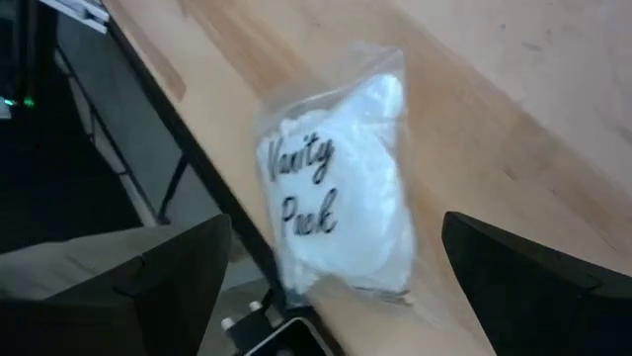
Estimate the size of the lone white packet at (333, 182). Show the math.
Actual size: about 8.5 cm
Edge pixels: (326, 92), (342, 280)
Apparent size = sqrt((342 - 326)^2 + (280 - 92)^2) = 189 px
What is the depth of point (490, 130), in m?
0.11
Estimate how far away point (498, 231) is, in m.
0.09
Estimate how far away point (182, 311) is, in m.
0.07
